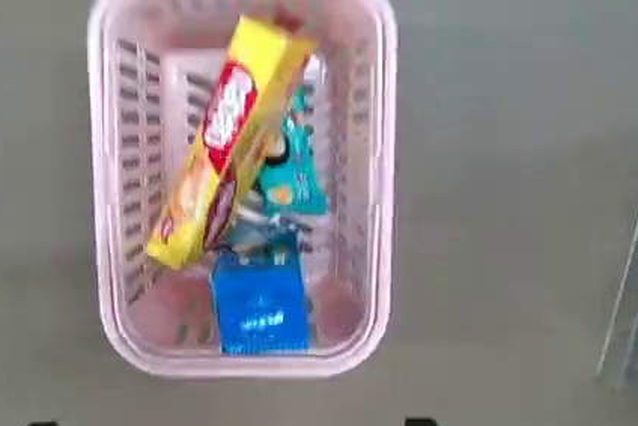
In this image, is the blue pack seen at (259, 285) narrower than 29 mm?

No

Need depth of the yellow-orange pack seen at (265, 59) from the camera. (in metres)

0.397 m

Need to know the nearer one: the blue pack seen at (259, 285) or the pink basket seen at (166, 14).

The blue pack

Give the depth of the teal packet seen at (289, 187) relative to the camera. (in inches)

19.8 in

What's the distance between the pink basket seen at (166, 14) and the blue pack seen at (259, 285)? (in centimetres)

21.7 cm

